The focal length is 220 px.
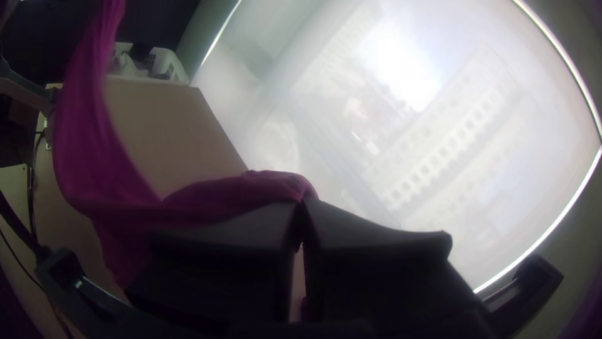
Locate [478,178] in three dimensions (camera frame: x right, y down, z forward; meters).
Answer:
(0.592, 0.116, 0.532)

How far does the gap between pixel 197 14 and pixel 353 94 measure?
145.4 centimetres

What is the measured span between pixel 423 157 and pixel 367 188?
233 mm

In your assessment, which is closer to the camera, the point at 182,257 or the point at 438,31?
the point at 182,257

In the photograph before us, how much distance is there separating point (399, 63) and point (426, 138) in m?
0.275

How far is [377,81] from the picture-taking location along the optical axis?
706 millimetres

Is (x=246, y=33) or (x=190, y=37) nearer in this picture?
(x=246, y=33)

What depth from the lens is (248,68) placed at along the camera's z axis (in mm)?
1032

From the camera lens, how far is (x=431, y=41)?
1.919 feet

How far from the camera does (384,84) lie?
694mm

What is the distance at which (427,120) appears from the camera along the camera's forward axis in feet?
2.050

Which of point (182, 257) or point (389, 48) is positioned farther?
point (389, 48)

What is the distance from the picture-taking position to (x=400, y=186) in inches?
27.10

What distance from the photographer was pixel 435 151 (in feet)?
2.024

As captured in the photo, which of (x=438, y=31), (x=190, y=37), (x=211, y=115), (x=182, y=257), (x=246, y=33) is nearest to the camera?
(x=182, y=257)

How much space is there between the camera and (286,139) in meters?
0.928

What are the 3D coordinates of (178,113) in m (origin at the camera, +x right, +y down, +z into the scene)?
(-0.479, -0.119, 0.735)

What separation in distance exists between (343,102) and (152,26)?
1.617 m

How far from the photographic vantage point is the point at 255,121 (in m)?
1.021

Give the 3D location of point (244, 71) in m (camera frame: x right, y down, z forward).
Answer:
(-0.293, -0.372, 1.043)

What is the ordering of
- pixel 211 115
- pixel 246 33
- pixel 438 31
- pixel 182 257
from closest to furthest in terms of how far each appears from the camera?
1. pixel 182 257
2. pixel 438 31
3. pixel 211 115
4. pixel 246 33

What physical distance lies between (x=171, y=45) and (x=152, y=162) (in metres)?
1.503

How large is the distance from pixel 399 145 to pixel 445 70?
311 millimetres
